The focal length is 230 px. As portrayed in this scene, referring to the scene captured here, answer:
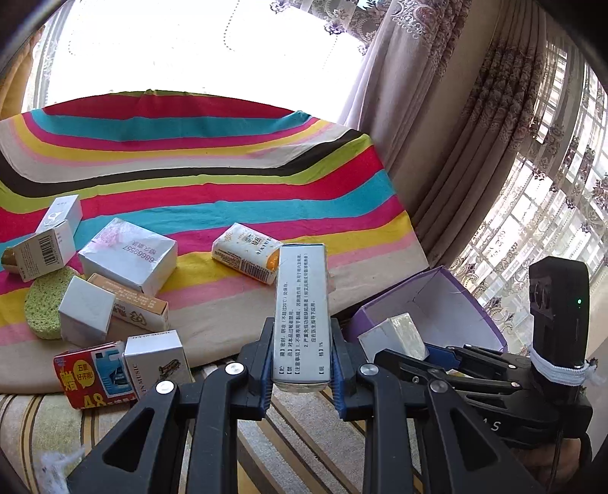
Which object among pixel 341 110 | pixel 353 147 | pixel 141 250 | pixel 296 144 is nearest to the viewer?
pixel 141 250

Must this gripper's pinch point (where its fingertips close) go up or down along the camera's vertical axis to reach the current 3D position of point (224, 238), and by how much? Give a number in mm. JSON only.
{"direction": "up", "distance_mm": 60}

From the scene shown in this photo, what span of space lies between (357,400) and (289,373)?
0.030 metres

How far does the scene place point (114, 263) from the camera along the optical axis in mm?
153

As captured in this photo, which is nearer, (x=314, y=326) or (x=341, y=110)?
(x=314, y=326)

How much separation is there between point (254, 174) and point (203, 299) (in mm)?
334

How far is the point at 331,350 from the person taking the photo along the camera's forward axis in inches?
3.59

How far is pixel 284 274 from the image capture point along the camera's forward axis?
114 millimetres

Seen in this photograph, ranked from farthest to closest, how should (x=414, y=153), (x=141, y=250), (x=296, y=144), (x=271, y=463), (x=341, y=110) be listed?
1. (x=414, y=153)
2. (x=341, y=110)
3. (x=296, y=144)
4. (x=141, y=250)
5. (x=271, y=463)

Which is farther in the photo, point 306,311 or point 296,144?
point 296,144

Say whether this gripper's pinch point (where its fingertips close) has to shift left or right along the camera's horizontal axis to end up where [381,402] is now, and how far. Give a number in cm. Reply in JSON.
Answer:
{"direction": "right", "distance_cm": 2.5}

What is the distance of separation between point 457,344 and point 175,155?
0.757 meters

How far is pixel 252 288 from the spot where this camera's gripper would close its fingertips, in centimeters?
11.6

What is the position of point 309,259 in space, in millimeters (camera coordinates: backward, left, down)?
(-119, -5, -2)

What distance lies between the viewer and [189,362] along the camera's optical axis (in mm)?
161

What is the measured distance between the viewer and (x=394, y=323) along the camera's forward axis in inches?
6.18

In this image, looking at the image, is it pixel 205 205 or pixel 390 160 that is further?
pixel 390 160

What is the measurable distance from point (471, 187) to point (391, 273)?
76.1 centimetres

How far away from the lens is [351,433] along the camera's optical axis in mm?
114

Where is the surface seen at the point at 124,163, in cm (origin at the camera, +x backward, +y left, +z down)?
(-34.3, 35.3, -19.9)

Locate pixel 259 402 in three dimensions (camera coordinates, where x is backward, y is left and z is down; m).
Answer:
(-0.066, 0.013, 0.046)

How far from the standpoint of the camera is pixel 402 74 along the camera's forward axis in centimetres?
38.6

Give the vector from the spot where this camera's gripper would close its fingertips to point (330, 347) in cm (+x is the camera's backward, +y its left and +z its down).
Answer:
(3.9, -1.3, 0.0)

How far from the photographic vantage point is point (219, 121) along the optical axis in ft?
1.722

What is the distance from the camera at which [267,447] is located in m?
0.101

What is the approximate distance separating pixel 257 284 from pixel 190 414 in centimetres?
18.4

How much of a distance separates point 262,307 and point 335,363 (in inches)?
5.84
